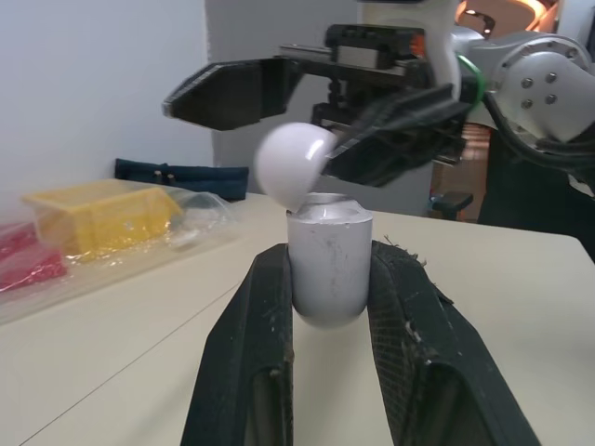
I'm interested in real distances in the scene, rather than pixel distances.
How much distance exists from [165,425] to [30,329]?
0.684 feet

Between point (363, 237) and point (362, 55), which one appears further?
point (362, 55)

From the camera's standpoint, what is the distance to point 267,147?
9.1 centimetres

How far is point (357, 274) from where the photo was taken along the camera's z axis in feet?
0.276

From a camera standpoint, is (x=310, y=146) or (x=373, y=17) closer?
(x=310, y=146)

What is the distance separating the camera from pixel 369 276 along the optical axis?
0.289 feet

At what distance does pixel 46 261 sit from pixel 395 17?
19.25 inches

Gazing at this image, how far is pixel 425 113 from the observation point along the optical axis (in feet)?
0.424

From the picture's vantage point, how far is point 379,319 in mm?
78

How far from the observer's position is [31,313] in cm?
38.3

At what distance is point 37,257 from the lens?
1.511 feet

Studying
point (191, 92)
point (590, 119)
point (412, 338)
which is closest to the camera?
point (412, 338)

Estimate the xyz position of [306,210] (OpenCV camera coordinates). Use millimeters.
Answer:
(2, -3, 87)

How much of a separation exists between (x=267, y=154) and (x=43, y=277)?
462 millimetres

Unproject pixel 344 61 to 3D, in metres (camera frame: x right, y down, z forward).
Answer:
(0.022, -0.075, 0.167)

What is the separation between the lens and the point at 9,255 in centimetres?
45.9

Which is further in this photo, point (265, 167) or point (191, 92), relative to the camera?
point (191, 92)

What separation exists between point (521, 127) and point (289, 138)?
0.201 m

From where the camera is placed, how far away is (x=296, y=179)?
89 mm

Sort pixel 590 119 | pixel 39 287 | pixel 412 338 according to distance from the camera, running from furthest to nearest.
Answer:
pixel 39 287 > pixel 590 119 > pixel 412 338

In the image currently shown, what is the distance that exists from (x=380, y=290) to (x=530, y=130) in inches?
8.20

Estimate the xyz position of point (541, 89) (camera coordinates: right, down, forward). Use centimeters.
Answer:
(14.6, -7.9, 21.2)

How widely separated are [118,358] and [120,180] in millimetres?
481
